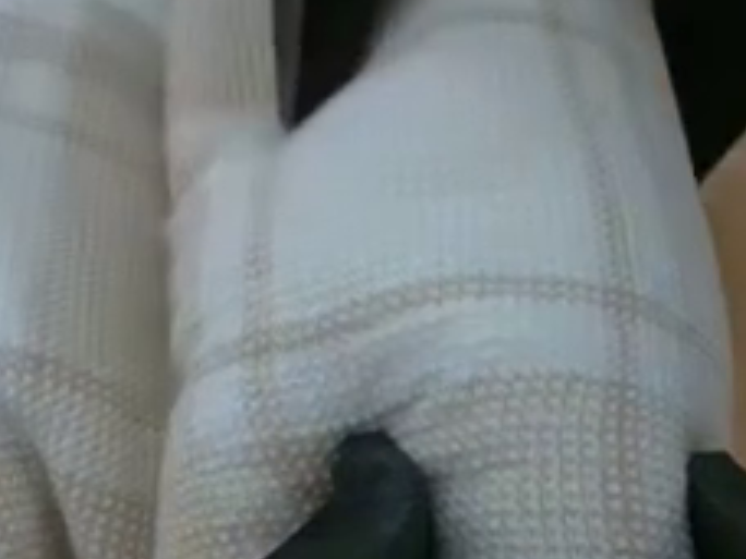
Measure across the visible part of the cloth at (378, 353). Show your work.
Real size ≈ 6.3 cm
Edges: (173, 352), (723, 357)
Apparent size = √((723 - 173)² + (357 - 352)²) = 550 px
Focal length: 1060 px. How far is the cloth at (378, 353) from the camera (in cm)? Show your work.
Distance from the camera = focal length · real size / apparent size = 1060 · 6.3 / 550 = 12.1 cm
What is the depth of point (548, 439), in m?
0.098
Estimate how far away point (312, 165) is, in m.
0.128
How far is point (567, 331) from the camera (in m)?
0.104
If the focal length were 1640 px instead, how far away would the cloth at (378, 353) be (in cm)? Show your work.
Distance from the camera = focal length · real size / apparent size = 1640 · 6.3 / 550 = 18.8 cm
